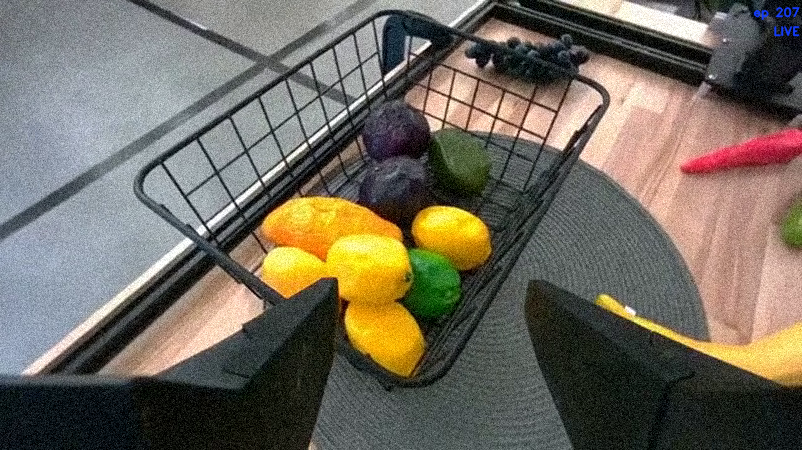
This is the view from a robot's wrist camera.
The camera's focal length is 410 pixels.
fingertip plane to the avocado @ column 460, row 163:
11.6 in.
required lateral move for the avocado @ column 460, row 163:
Right.
